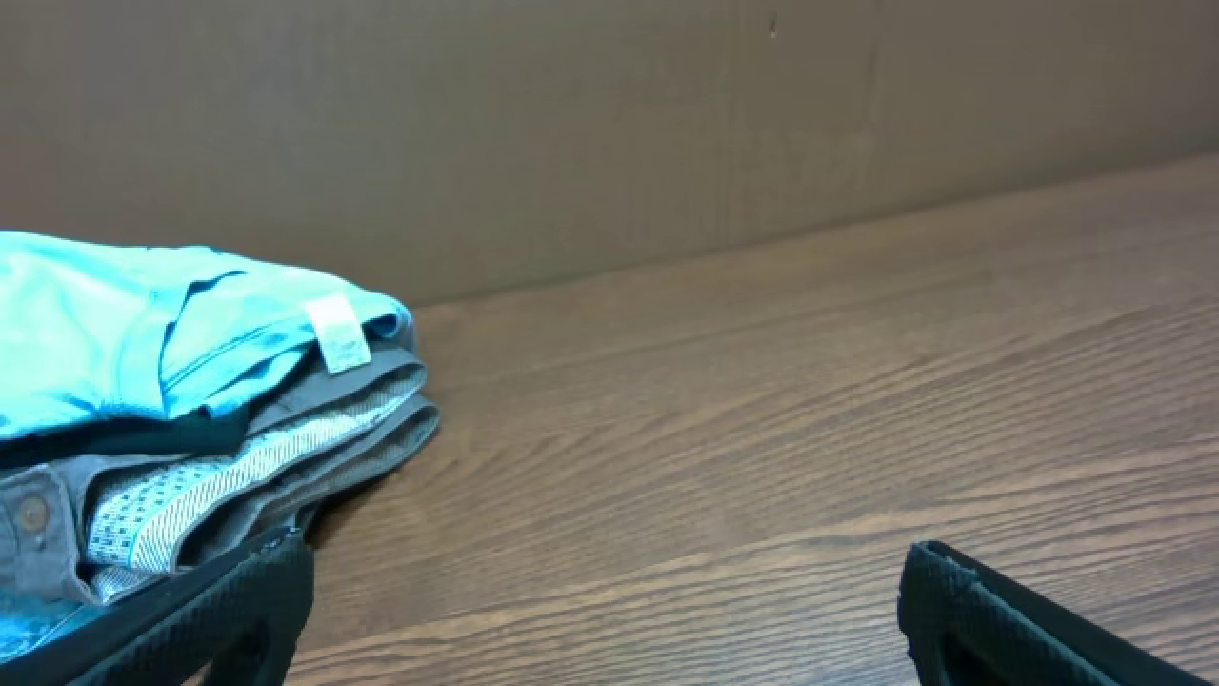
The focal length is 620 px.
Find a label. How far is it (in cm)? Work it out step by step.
Position in the image: (332, 315)
Endpoints: (325, 297), (351, 367)
Apparent size = √((351 - 325)² + (367 - 297)²) = 75 px
Actual size ≈ 4.6 cm
Distance from the camera = focal length × actual size / apparent size = 620 × 4.6 / 75 = 38.0 cm
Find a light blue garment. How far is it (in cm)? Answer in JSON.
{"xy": [155, 332], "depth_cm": 30.8}
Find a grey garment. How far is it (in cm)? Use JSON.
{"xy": [48, 488], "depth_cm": 25.9}
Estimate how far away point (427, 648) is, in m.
0.280
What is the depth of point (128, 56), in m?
0.460
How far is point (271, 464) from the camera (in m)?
0.301
